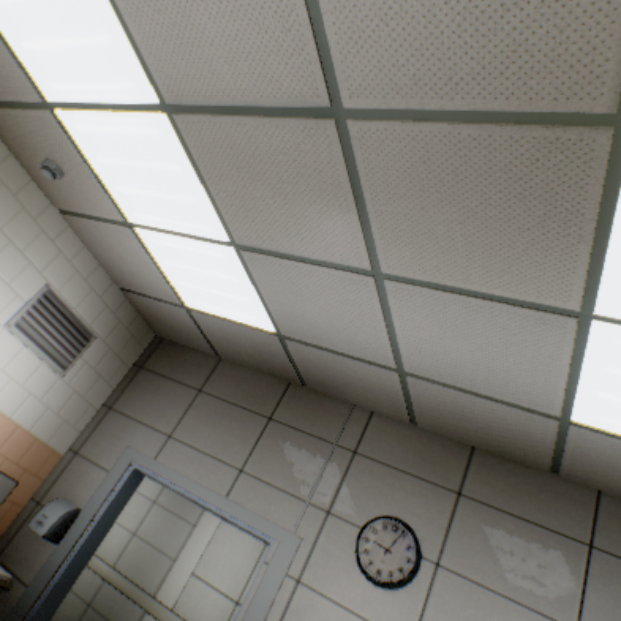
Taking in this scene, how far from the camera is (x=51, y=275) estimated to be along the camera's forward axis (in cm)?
422

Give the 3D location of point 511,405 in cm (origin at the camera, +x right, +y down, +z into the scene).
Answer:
(123, 57, 323)

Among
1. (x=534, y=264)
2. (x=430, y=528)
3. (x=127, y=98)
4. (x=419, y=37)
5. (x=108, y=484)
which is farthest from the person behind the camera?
(x=108, y=484)

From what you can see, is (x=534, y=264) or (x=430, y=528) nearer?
(x=534, y=264)

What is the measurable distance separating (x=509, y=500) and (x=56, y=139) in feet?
12.8

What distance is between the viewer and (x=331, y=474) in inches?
160

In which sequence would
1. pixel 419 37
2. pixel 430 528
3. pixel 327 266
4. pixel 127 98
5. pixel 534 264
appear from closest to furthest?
pixel 419 37
pixel 534 264
pixel 127 98
pixel 327 266
pixel 430 528

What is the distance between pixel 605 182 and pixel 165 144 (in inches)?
83.6

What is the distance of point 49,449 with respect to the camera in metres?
4.65

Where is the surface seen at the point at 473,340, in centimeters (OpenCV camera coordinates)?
(89, 15, 285)

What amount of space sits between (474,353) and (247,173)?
1623mm

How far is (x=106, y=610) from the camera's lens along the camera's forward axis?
705 centimetres

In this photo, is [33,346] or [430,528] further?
[33,346]

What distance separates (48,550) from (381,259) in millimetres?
3724

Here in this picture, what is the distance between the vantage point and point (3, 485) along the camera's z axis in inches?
170

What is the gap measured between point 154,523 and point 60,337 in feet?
14.1

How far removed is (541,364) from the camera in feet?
8.99

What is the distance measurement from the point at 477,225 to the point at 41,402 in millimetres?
4011

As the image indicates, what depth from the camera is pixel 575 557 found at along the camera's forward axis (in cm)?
336

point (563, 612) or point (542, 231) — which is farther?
point (563, 612)

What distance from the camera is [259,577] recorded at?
3736 mm

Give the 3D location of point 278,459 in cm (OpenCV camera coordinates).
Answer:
(-27, 119, 424)

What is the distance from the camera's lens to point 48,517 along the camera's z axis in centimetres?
423
